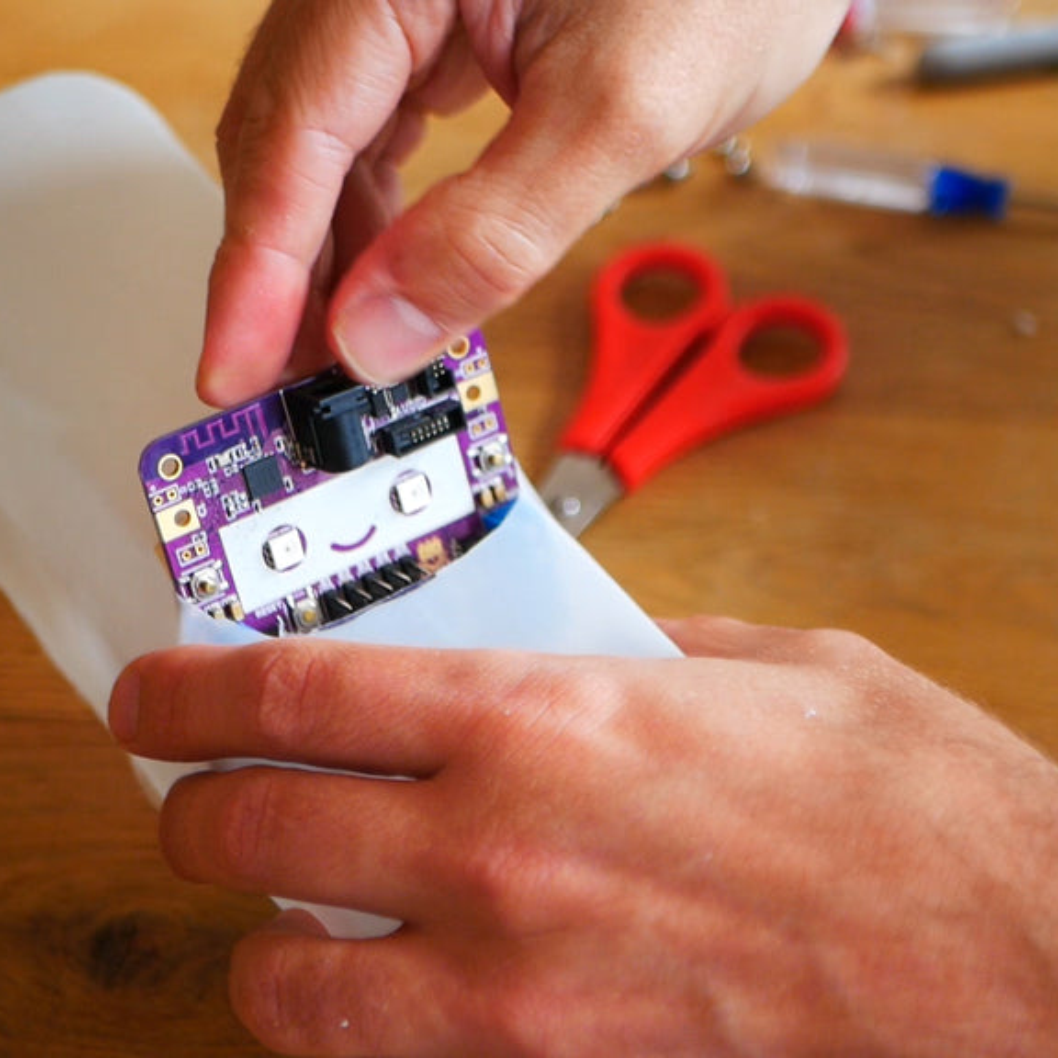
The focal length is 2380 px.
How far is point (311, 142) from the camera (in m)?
0.450
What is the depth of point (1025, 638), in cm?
49.6
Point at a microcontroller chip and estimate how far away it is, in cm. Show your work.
Location: (331, 495)
Endpoints: (166, 550), (504, 434)
Size in pixels = sqrt((504 - 166)^2 + (550 - 434)^2) = 357 px
Real size ≈ 6.4 cm
Distance = focal length * real size / size in pixels = 2380 * 6.4 / 357 = 42.7 cm
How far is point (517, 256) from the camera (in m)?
0.437
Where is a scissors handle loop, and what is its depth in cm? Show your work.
Location: (731, 386)
Endpoints: (612, 467), (838, 318)
Size in pixels = sqrt((838 - 612)^2 + (467 - 318)^2) = 271 px
Real size ≈ 5.9 cm
Distance = focal length * real size / size in pixels = 2380 * 5.9 / 271 = 51.8 cm
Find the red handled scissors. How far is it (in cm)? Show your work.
Location: (678, 379)
Endpoints: (542, 487), (794, 296)
Size in pixels = sqrt((794 - 542)^2 + (487 - 296)^2) = 316 px
Real size ≈ 7.0 cm
Distance = focal length * real size / size in pixels = 2380 * 7.0 / 316 = 52.7 cm
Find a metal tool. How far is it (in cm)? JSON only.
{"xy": [961, 191], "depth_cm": 56.4}
